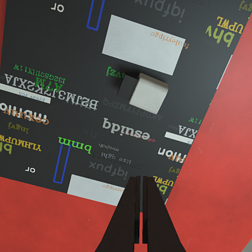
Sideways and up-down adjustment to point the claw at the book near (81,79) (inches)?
1.9 to the left and 0.1 up

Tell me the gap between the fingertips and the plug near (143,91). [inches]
4.6

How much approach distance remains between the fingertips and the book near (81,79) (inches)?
5.3

